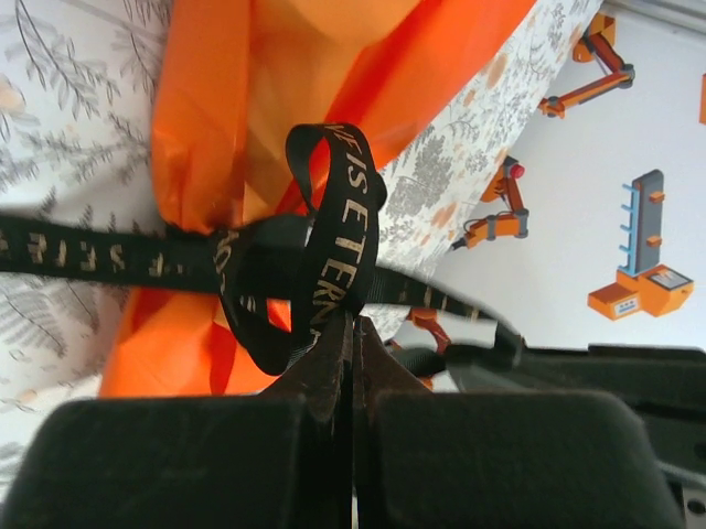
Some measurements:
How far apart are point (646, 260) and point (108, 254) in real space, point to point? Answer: Somewhere around 31 in.
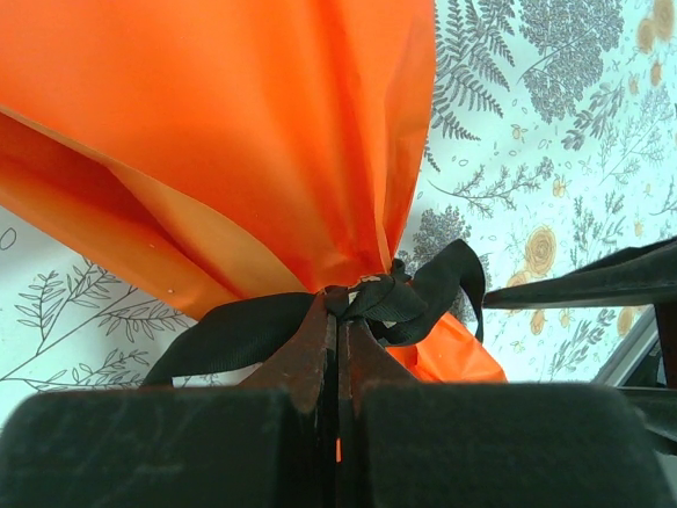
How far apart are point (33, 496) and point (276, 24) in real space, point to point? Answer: Somewhere around 7 in.
